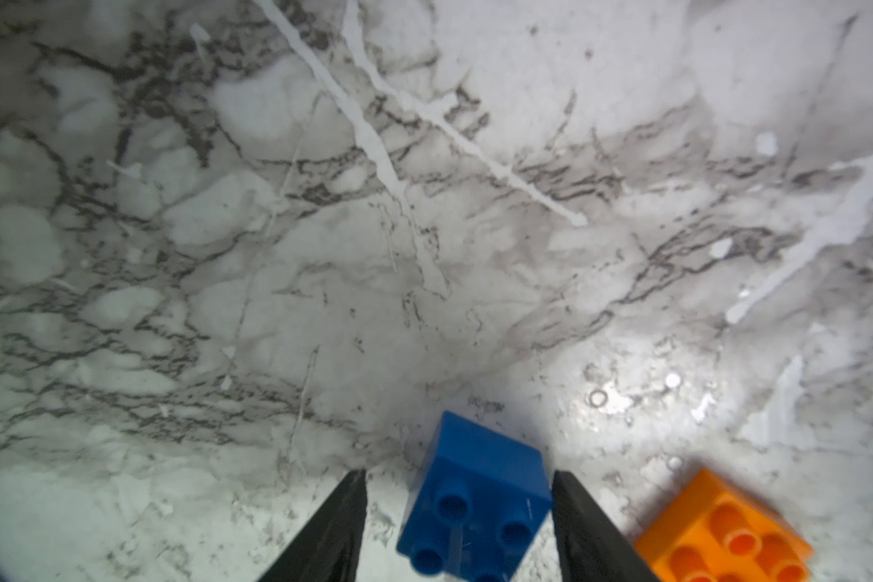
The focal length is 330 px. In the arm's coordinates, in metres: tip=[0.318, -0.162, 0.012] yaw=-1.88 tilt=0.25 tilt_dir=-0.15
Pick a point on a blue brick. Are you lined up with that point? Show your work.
Blue brick: at (473, 503)
Going straight down, the gripper lands at: (454, 487)
Offset right in the image ≈ 0.005 m
Offset up in the image ≈ 0.013 m (as if seen from straight overhead; perspective puts the point's pixel below the landing spot)
Image right, in the arm's axes = (cos(yaw), sin(yaw)) = (cos(-1.88), sin(-1.88)) = (-0.304, -0.953)
Image up, in the arm's axes = (-sin(yaw), cos(yaw)) = (0.953, -0.304)
Move = offset right * image right + offset up * image up = 0.005 * (-0.304, -0.953) + 0.013 * (0.953, -0.304) = (0.011, -0.009) m
Goal = tip + move = (0.318, -0.162) + (0.011, -0.009) = (0.329, -0.171) m
Length of the move = sqrt(0.011^2 + (-0.009)^2) = 0.014 m
Lined up (within 0.02 m)? 0.014 < 0.02, so yes
